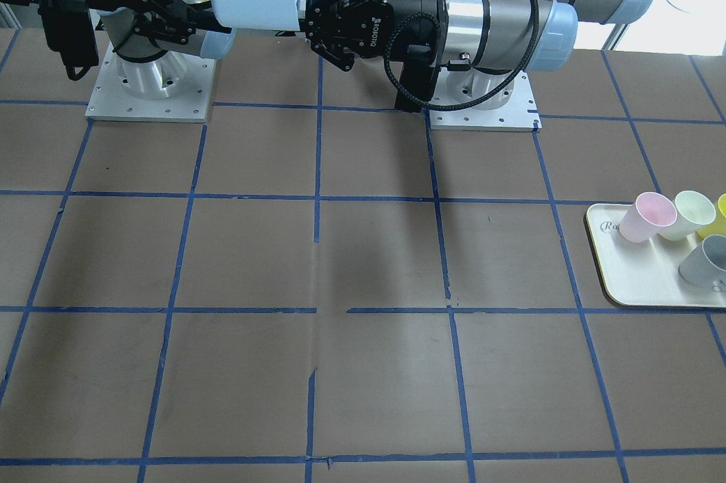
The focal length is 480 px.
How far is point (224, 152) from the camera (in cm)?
101.8
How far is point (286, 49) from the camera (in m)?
1.169
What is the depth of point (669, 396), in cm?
80.3
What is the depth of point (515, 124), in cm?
108.6
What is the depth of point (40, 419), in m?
0.741
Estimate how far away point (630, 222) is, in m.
0.914
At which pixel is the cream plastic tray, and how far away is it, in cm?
(648, 273), 91.4 cm
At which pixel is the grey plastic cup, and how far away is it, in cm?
(717, 258), 88.8 cm
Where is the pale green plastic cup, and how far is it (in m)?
(694, 209), 0.932 m
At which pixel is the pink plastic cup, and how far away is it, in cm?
(650, 211), 93.6 cm
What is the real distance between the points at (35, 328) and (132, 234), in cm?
21.9
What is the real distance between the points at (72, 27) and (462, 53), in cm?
38.3
